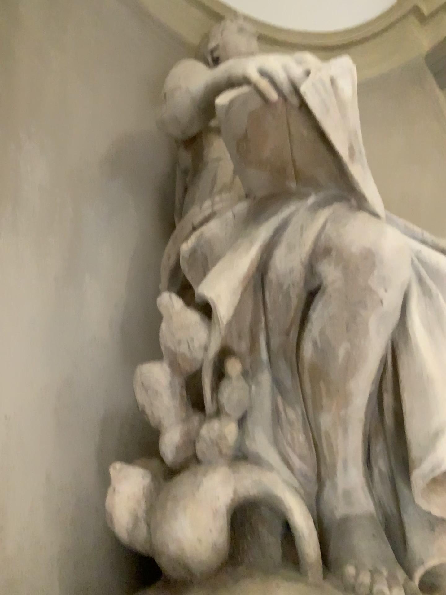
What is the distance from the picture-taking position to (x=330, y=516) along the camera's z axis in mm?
1532

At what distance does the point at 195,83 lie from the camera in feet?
6.76

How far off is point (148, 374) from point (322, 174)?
819 mm

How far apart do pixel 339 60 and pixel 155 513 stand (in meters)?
1.39

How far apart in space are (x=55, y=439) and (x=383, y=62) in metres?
3.88

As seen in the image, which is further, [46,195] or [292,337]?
[46,195]

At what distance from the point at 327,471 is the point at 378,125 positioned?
10.1 feet

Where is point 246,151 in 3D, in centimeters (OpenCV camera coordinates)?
(7, -47, 163)

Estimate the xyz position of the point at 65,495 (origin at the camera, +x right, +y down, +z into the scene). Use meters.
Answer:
(-0.53, 0.66, 1.66)

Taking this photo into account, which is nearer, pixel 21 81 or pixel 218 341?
pixel 218 341

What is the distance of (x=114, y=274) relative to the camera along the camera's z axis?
2.25m

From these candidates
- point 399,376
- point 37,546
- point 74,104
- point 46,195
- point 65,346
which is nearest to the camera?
point 399,376

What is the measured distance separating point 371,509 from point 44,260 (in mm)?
1418

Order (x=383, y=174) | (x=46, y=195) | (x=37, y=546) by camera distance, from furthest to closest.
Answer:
(x=383, y=174)
(x=46, y=195)
(x=37, y=546)

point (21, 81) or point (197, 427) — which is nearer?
point (197, 427)

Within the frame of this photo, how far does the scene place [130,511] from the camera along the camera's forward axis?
1.47m

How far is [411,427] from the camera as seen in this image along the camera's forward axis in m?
1.31

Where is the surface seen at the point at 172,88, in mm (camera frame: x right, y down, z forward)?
(-212, -848, 2039)

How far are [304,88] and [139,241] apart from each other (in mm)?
1331

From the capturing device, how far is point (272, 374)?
5.09ft

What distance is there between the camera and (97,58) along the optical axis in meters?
2.68

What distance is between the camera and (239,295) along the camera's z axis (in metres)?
1.44

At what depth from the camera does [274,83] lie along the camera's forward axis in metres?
1.48
